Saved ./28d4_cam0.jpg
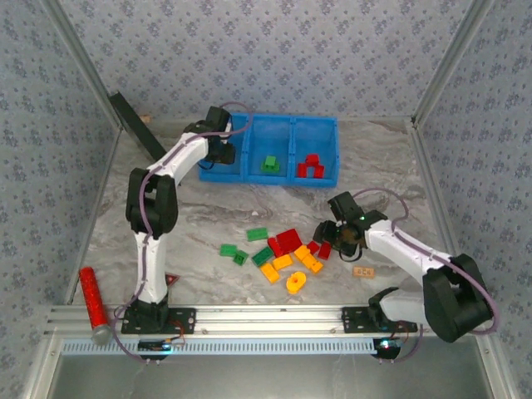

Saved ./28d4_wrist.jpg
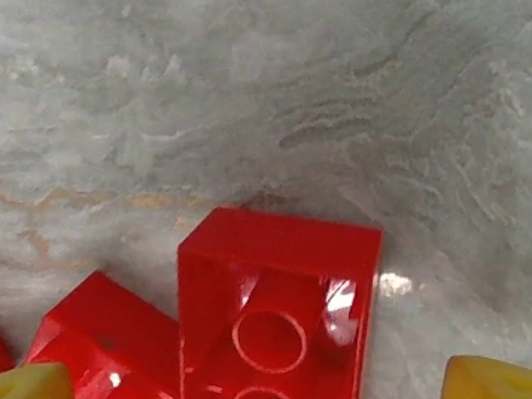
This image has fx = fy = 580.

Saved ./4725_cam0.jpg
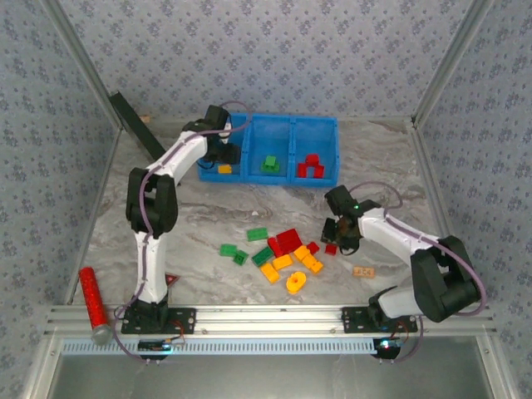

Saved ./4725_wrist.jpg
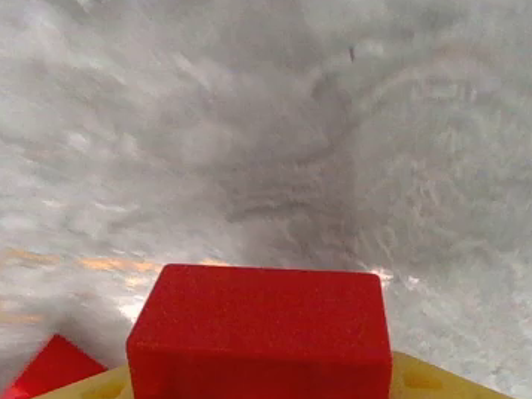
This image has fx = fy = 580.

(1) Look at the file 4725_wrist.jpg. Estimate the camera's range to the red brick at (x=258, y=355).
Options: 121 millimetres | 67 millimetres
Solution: 67 millimetres
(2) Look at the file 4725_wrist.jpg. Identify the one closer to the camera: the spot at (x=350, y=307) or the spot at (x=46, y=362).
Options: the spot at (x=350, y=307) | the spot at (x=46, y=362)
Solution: the spot at (x=350, y=307)
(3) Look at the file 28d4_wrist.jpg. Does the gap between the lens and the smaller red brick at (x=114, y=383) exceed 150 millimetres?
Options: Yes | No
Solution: No
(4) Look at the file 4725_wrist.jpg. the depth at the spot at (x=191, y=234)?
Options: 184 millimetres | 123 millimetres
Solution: 123 millimetres
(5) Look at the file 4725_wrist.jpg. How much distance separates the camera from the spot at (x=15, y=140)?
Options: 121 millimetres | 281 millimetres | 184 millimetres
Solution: 121 millimetres
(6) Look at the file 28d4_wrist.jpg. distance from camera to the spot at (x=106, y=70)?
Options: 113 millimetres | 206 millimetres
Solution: 113 millimetres
